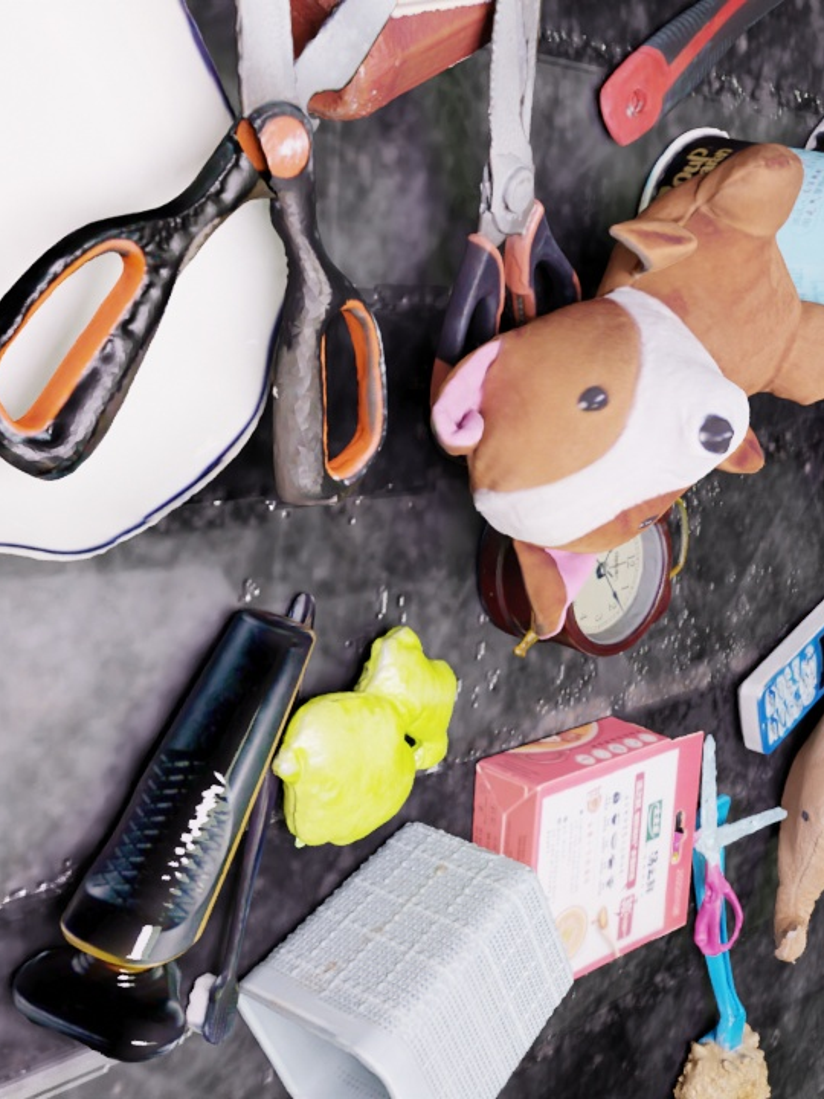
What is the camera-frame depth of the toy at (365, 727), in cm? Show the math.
Edge pixels: (285, 824), (448, 663)
Physical size across the view ≈ 9.5 cm
Apparent size = sqrt((448 - 285)^2 + (824 - 663)^2) = 229 px
Focal length ≈ 1400 px
Distance = focal length * physical size / apparent size = 1400 * 9.5 / 229 = 58.1 cm
